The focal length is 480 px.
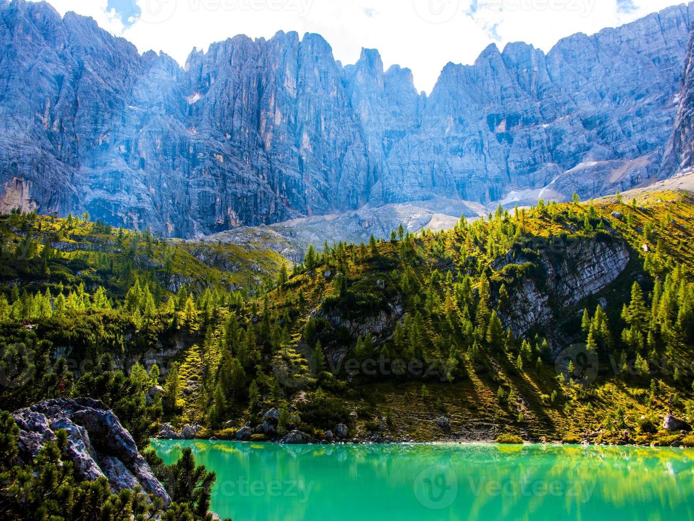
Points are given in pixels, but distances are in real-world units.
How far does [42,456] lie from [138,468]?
710cm

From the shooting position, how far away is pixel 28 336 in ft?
78.4

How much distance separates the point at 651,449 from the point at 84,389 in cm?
8731

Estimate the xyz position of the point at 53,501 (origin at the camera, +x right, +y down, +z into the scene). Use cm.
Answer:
(-723, 593, 1155)

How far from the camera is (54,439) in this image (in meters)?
14.6

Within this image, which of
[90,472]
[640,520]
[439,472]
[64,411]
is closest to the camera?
[90,472]

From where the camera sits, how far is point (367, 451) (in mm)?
76420

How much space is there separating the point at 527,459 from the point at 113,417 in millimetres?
64768

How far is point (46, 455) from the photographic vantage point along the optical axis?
1291cm

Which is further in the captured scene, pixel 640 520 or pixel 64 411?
pixel 640 520

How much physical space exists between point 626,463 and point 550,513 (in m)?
32.4

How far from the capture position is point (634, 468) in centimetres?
6232

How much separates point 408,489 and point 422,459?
20.5m

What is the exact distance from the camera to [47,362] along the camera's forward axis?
21521 mm

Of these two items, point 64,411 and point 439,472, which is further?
point 439,472

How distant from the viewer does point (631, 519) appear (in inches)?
1529

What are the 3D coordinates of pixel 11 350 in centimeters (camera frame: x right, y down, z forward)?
(-1368, 364, 1902)

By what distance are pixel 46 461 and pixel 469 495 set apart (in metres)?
43.1

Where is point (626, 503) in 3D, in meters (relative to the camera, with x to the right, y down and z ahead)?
(25.17, 21.92, 44.10)

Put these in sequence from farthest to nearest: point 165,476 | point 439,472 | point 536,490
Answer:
point 439,472, point 536,490, point 165,476

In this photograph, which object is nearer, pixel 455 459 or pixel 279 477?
pixel 279 477

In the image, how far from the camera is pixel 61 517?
11.0 metres

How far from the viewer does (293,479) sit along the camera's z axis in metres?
54.5
